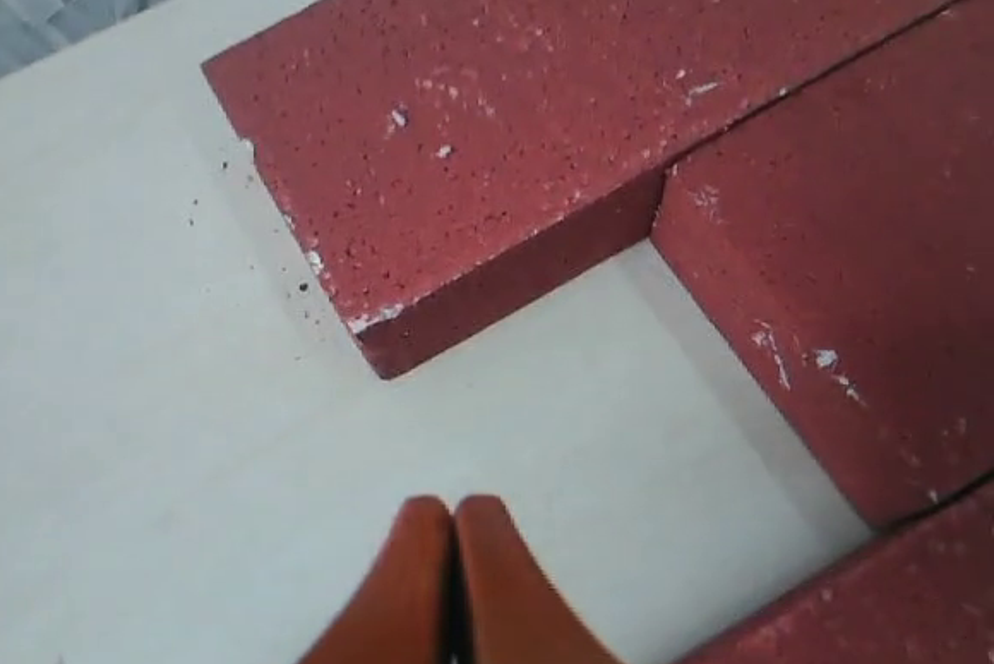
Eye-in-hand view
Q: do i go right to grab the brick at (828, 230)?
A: Yes
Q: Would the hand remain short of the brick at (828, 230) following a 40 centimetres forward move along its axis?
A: No
